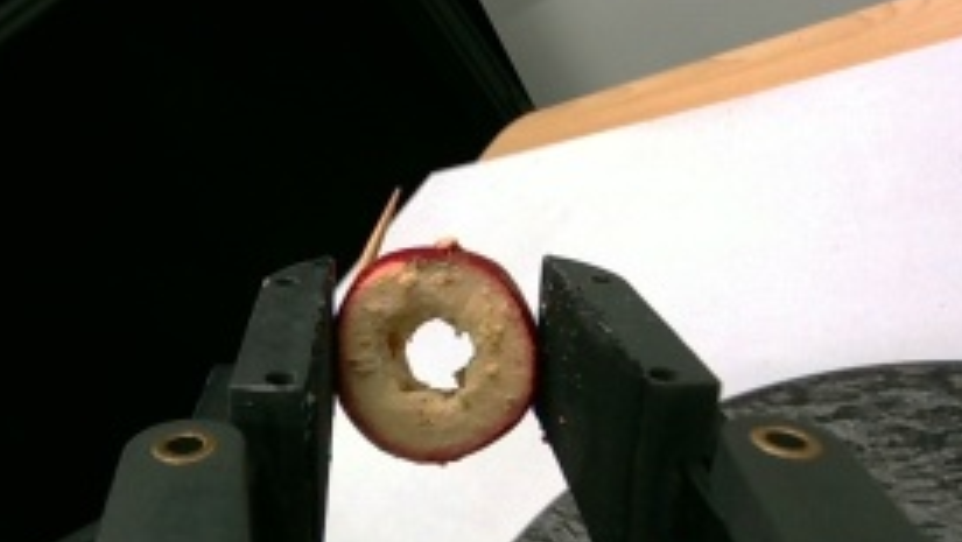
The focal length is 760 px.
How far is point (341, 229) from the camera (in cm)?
151.6
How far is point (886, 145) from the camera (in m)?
0.287
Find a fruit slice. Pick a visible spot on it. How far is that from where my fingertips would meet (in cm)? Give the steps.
Where the fingertips would meet: at (433, 320), depth ≈ 11.2 cm
Fruit slice: at (428, 284), depth ≈ 9.1 cm
Forward = object depth − fingertip depth = 9.1 − 11.2 = -2.1 cm
Right of the fingertips ≈ -0.2 cm
Down from the fingertips ≈ -0.5 cm
Distance = √(forward² + right² + down²) = √((-2.1)² + (-0.2)² + (-0.5)²) = 2.2 cm
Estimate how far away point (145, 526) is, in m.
0.058
